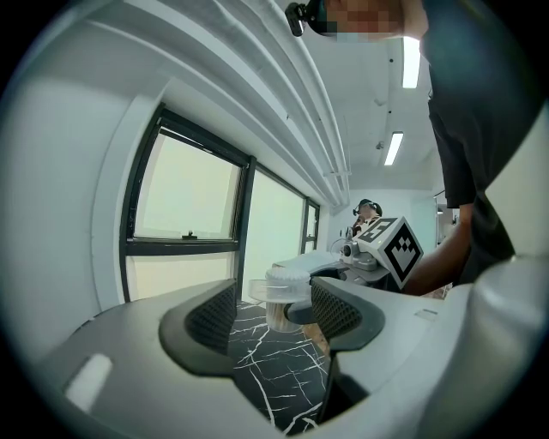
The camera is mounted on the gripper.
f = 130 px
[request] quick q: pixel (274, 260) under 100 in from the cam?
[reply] Yes
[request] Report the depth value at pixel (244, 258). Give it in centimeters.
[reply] 120.9 cm
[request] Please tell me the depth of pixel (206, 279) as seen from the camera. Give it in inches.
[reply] 38.5 in
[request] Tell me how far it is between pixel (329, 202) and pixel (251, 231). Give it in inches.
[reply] 109.5 in
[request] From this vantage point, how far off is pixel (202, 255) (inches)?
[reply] 37.3 in
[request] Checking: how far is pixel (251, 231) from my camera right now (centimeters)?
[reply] 143.6 cm
